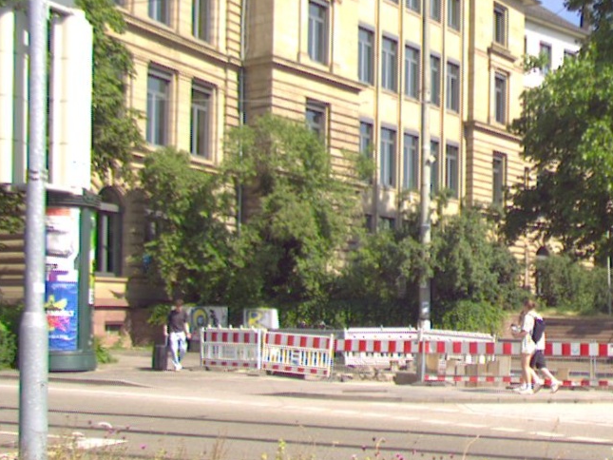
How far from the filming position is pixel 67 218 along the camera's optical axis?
24705 millimetres

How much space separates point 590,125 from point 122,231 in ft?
54.6

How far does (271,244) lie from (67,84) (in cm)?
2660

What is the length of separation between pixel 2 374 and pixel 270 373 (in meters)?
6.50

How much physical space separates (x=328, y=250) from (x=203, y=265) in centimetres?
469

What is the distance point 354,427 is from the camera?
12761 millimetres

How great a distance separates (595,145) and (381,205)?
1652 centimetres

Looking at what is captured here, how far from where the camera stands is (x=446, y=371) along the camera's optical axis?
2437 cm

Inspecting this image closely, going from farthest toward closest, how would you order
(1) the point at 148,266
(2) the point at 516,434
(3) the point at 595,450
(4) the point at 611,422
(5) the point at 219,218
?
(5) the point at 219,218 > (1) the point at 148,266 > (4) the point at 611,422 > (2) the point at 516,434 > (3) the point at 595,450

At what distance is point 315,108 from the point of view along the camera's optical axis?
41.5 meters

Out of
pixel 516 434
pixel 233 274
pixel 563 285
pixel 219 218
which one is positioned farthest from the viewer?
pixel 563 285

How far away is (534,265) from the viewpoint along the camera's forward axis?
170ft

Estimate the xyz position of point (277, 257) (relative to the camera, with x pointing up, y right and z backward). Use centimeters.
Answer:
(-89, -91, -3272)

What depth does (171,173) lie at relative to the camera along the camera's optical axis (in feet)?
109

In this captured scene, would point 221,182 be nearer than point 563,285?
Yes

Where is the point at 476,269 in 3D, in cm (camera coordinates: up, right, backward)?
(-112, 496, -2733)

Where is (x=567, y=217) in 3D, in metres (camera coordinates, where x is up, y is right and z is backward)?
(0.45, 8.86, -31.43)

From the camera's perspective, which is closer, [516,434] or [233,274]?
[516,434]

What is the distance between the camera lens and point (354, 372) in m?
25.4

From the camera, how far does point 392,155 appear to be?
46339 millimetres

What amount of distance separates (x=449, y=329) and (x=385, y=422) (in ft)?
48.4

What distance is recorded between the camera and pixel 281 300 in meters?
31.4

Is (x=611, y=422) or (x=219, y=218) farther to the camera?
(x=219, y=218)
